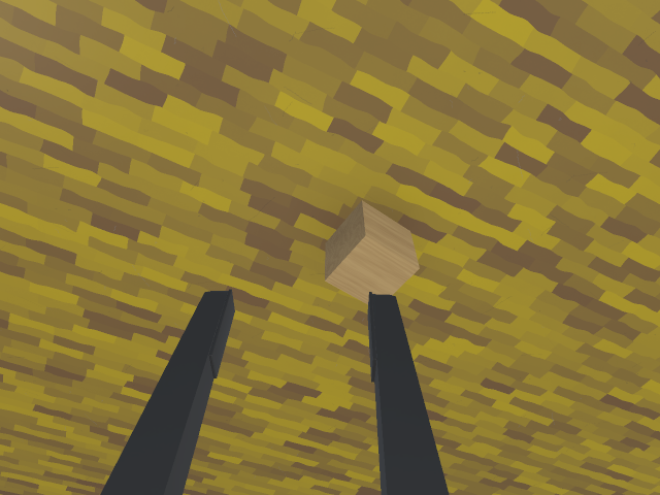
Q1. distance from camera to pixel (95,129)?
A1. About 9.6 inches from the camera.

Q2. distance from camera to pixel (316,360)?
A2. About 13.5 inches from the camera.

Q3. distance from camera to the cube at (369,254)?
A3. About 9.7 inches from the camera.

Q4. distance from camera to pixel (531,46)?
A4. About 8.7 inches from the camera.

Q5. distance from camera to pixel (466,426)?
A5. About 15.2 inches from the camera.

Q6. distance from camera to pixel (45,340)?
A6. About 13.1 inches from the camera.

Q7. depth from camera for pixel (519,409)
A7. Around 14.7 inches.

